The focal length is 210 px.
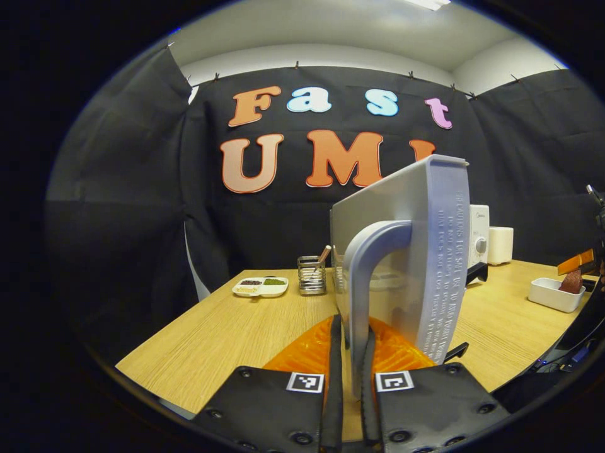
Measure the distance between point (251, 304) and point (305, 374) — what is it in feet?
1.449

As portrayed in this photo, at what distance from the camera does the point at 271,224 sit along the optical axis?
91.2 centimetres

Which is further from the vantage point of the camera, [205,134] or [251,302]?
[205,134]

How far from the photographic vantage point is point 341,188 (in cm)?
87.7

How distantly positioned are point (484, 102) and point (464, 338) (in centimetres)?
162.4

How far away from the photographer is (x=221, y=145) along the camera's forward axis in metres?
0.881

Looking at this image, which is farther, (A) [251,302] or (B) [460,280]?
(A) [251,302]

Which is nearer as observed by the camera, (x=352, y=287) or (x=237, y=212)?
(x=352, y=287)

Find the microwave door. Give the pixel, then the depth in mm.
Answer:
(406, 252), 104 mm

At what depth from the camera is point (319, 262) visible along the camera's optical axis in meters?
0.519

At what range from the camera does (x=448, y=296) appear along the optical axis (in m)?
0.083

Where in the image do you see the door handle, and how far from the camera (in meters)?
(362, 277), 0.099 meters

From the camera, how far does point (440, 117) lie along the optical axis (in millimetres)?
797

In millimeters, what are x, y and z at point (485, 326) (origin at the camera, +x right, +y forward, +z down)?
(304, 196, 202)

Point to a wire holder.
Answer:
(312,275)

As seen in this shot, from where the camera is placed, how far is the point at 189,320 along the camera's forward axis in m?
0.334

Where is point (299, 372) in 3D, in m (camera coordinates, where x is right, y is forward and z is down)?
(-0.006, 0.071, 0.077)

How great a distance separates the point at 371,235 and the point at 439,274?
0.145 feet

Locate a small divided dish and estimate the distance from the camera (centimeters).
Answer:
(260, 286), 56.5 centimeters

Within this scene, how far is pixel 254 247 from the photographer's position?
0.935 meters

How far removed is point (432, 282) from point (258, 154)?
3.060 feet
